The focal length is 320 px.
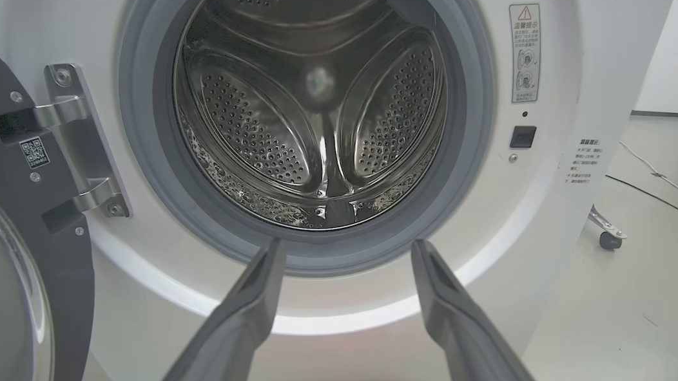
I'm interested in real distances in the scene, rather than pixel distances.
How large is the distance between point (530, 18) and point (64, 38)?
14.12 inches

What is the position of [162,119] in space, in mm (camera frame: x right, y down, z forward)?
(-158, -63, 292)

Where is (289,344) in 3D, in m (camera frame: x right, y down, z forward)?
(-0.061, 0.192, 0.375)

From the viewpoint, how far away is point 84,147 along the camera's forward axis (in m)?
0.28

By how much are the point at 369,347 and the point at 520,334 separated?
0.681 ft

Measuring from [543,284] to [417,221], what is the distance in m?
0.18

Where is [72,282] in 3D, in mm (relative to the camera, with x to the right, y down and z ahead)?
(-218, 75, 253)

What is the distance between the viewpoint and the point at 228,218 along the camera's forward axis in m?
0.33

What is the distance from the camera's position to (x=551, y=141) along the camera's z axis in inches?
11.14

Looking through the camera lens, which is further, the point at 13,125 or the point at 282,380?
the point at 282,380

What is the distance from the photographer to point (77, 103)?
0.857ft

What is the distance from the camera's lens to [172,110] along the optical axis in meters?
0.32

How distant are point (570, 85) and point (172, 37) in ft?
1.09

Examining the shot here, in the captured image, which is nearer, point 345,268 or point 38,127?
point 38,127

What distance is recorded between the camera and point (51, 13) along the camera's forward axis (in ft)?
0.77

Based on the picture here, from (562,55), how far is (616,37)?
1.60 inches

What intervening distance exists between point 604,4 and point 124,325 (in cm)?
57.5

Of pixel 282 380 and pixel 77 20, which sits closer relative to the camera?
pixel 77 20

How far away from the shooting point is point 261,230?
343 mm

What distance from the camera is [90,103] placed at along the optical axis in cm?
26.5

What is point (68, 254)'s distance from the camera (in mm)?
250
